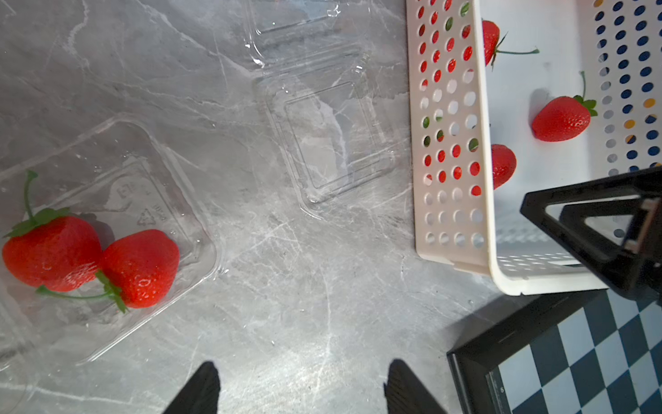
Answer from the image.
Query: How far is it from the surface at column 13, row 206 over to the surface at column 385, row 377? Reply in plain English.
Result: Straight line: 27.9 centimeters.
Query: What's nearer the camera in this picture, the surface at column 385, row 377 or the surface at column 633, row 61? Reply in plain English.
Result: The surface at column 385, row 377 is the nearer one.
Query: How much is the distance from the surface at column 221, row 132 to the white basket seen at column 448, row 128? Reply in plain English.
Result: My estimate is 16.6 centimeters.
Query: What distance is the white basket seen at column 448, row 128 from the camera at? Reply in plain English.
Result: It's 22.9 centimeters away.
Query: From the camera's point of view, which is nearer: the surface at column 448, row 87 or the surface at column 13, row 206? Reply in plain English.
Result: It's the surface at column 13, row 206.
